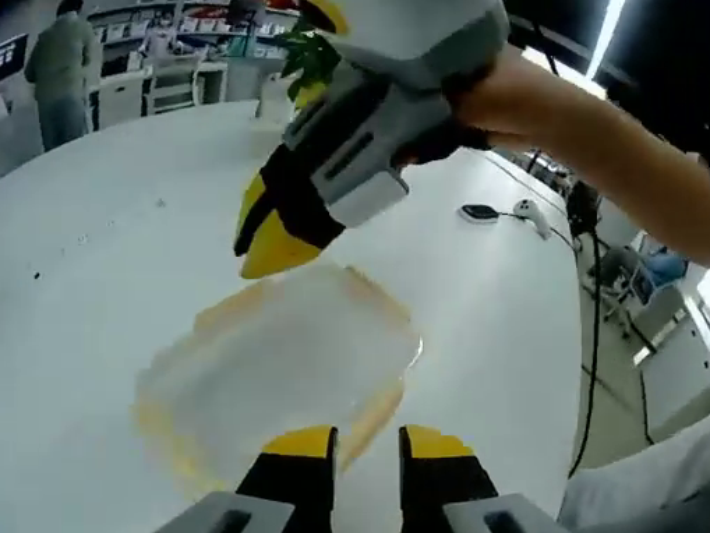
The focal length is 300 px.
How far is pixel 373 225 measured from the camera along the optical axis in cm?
44.2

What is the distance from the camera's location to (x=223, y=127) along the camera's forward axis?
65.1cm

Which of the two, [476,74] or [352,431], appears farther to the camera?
[352,431]

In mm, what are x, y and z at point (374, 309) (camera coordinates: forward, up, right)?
(313, -45, 21)

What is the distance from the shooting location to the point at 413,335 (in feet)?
0.980

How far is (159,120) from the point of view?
650 mm

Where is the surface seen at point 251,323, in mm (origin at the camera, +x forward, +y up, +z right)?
(260, -51, -97)

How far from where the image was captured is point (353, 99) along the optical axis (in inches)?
5.36

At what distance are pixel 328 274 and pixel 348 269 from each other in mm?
26

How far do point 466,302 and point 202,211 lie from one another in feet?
1.234

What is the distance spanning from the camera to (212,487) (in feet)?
0.469

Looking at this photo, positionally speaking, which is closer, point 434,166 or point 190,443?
point 190,443

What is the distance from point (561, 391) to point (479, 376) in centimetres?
13.5

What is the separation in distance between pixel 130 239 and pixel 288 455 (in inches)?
13.79

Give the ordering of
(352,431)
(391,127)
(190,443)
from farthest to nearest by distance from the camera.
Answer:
(352,431), (190,443), (391,127)

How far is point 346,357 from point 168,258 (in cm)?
22.7

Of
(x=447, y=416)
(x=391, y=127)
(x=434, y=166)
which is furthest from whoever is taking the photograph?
(x=434, y=166)

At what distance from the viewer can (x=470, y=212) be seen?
1.874 feet

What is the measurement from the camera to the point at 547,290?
451 millimetres

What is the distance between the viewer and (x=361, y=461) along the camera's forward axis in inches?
7.39

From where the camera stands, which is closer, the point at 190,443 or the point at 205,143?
the point at 190,443

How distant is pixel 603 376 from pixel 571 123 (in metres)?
2.246

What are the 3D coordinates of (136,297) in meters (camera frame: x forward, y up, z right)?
(0.237, -0.026, -0.222)
